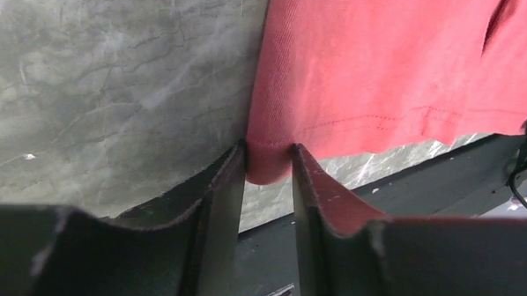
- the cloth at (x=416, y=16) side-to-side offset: right by 6.6 centimetres
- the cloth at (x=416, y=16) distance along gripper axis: 4.9 centimetres
